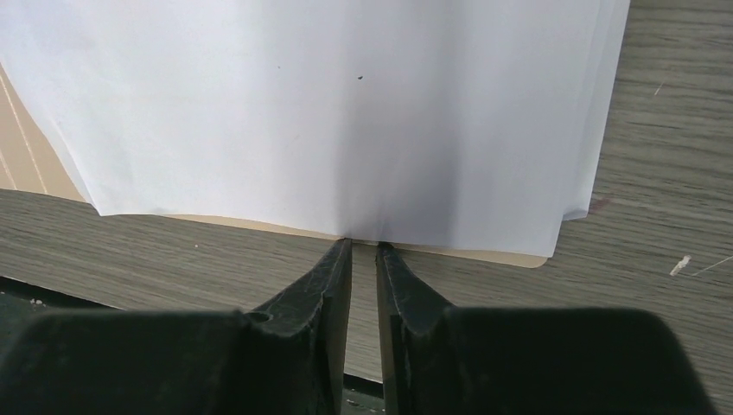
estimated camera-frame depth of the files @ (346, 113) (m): 0.129
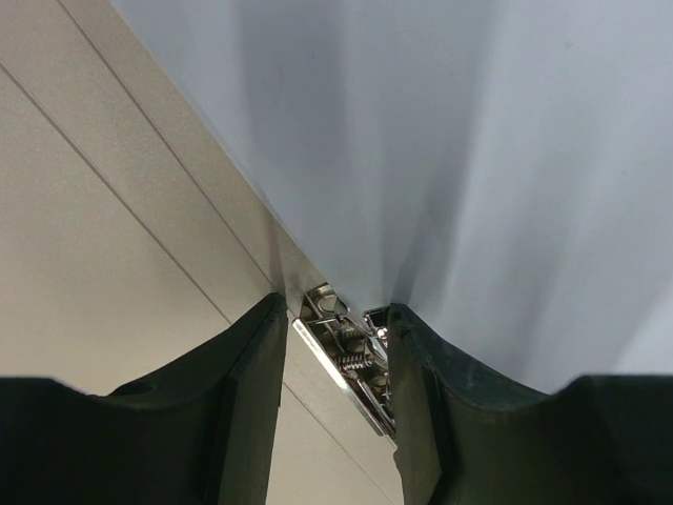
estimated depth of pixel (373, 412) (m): 0.182
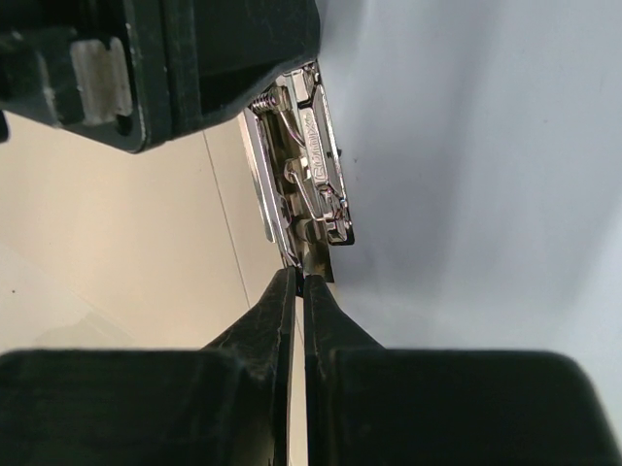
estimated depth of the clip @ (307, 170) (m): 0.144
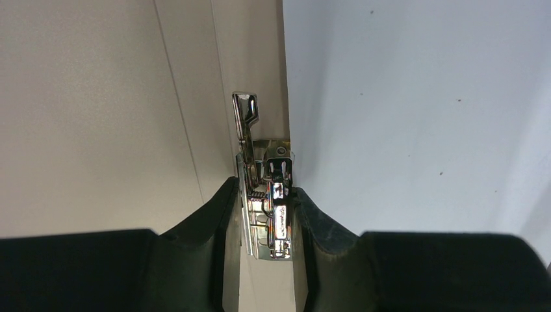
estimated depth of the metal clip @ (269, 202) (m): 0.155
